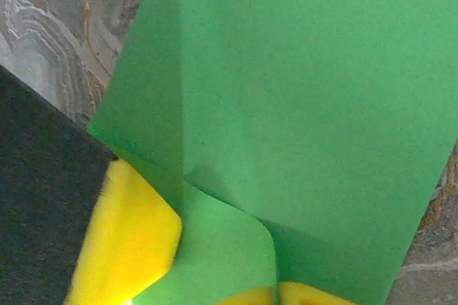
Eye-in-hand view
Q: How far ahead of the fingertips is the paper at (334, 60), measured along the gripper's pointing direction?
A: 0.032 m
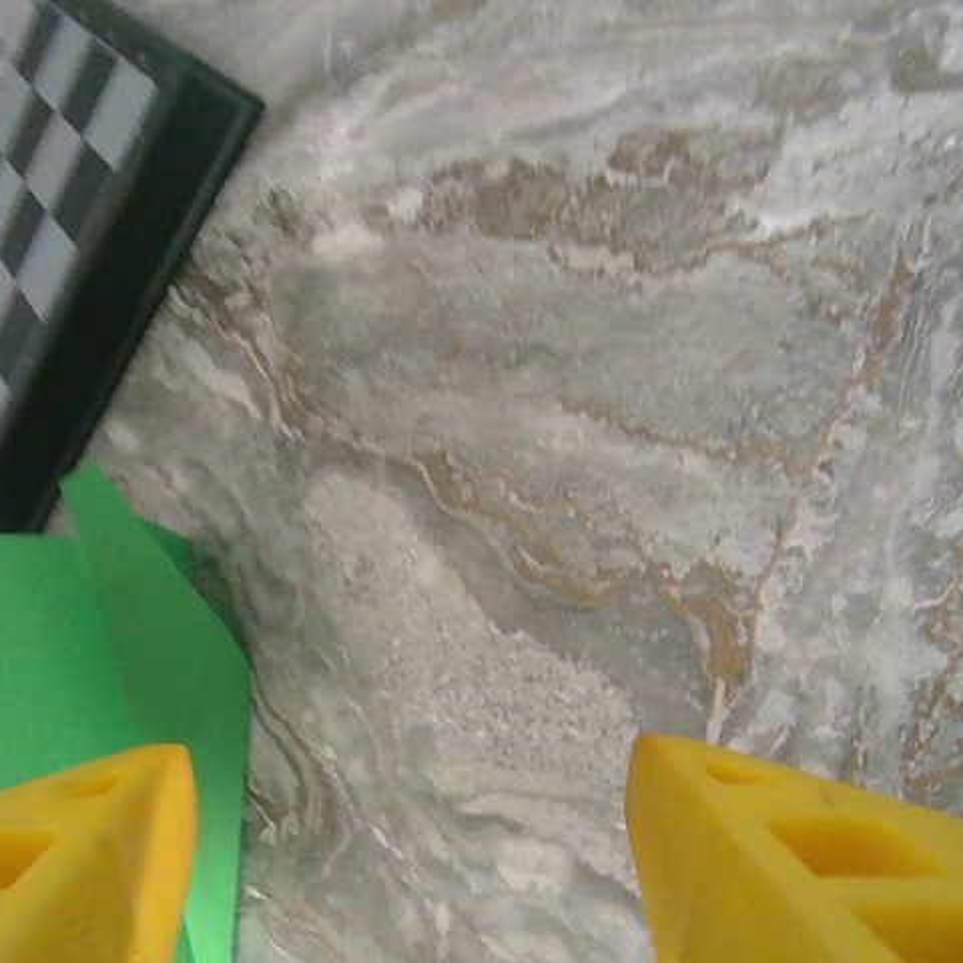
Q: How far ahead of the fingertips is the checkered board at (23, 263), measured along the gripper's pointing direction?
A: 0.329 m
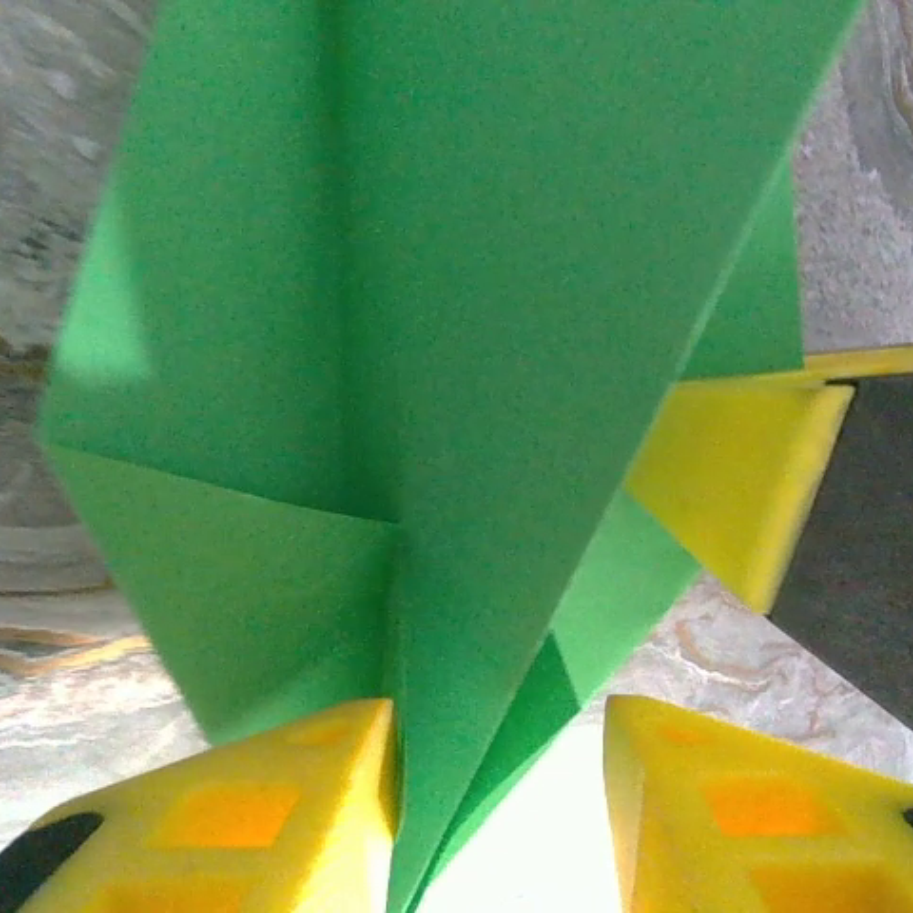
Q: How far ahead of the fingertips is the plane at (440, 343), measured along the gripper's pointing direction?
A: 0.016 m
